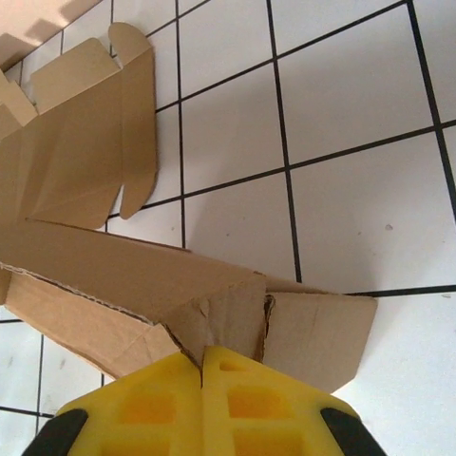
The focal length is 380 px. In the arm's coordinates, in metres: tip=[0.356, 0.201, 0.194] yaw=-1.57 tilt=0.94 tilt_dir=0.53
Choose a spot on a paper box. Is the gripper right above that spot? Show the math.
Paper box: at (123, 301)
Going straight down, the gripper lands at: (333, 358)
Error right in the image ≈ -0.008 m
Error up in the image ≈ 0.016 m
Image right, in the arm's axes = (cos(yaw), sin(yaw)) = (cos(-1.57), sin(-1.57)) = (0.001, -1.000)
Image up, in the arm's axes = (-sin(yaw), cos(yaw)) = (1.000, 0.001)
Move = error right * image right + error up * image up = -0.008 * (0.001, -1.000) + 0.016 * (1.000, 0.001) = (0.016, 0.008) m
Target = tip + move = (0.356, 0.201) + (0.016, 0.008) = (0.372, 0.209) m
Length of the move = sqrt(0.016^2 + 0.008^2) = 0.018 m
Lined up (within 0.02 m)? 0.018 < 0.02, so yes
